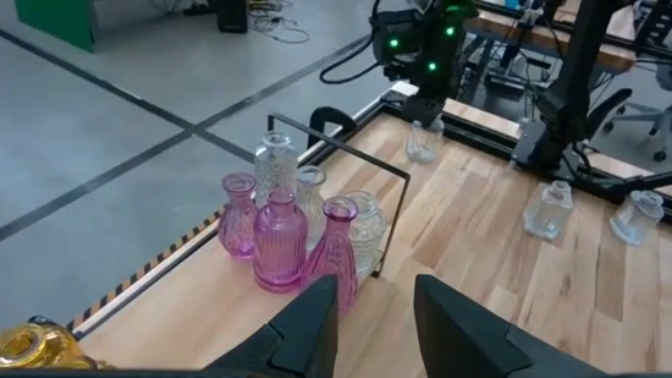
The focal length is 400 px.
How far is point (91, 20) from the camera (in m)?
2.712
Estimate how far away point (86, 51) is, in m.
2.805
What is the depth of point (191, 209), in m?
1.824
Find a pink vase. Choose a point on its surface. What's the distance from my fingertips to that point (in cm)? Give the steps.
Where the fingertips would meet: at (382, 293), depth: about 11.0 cm
Pink vase: at (282, 222), depth: about 42.3 cm
Ahead = object depth - fingertip depth = 42.3 - 11.0 = 31.3 cm
Right of the fingertips: about -7.7 cm
Down from the fingertips: about -2.1 cm
Straight-line distance = sqrt(ahead^2 + right^2 + down^2) = sqrt(31.3^2 + (-7.7)^2 + (-2.1)^2) = 32.3 cm
